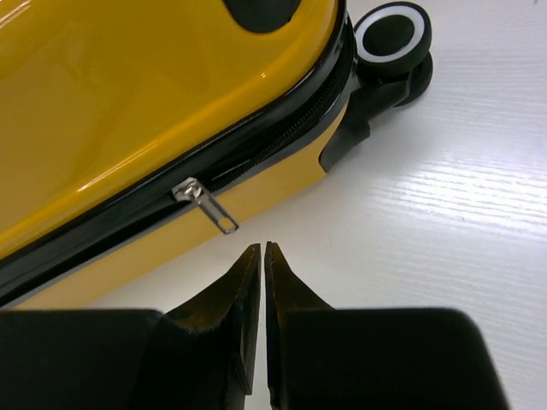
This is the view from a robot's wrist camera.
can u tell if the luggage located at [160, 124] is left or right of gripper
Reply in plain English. The side of the gripper that the luggage located at [160, 124] is on is the left.
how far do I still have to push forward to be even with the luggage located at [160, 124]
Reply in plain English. In the pointing direction, the distance still to close between the jaws and the luggage located at [160, 124] is 3.7 cm.
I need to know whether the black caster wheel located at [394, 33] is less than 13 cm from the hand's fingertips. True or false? False.
